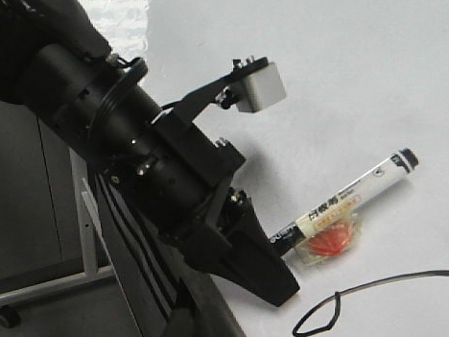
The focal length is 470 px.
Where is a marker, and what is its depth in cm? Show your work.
Location: (348, 202)
Edges: (276, 250), (415, 155)
Span in the image = √((415 − 276)² + (250 − 155)²) = 168 px
Physical span ≈ 10.5 cm
Distance from the camera = focal length × physical span ÷ span in the image = 470 × 10.5 ÷ 168 = 29.4 cm
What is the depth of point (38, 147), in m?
1.289
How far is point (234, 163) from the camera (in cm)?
29.6
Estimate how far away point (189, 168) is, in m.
0.282
